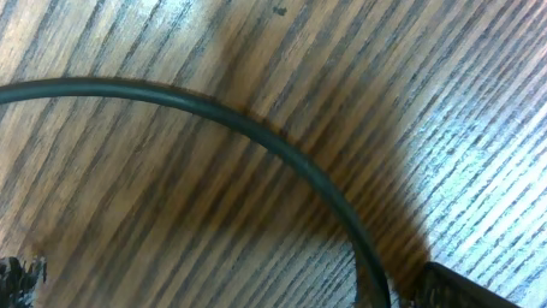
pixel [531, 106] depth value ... 89 millimetres
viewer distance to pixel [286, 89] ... 86 millimetres
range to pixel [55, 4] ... 78 millimetres
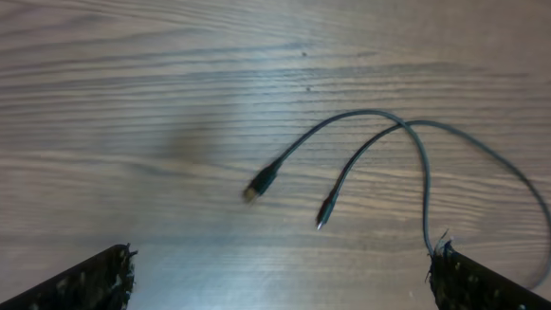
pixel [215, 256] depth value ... 302 millimetres
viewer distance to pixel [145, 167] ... 282 millimetres
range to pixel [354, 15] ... 300 millimetres
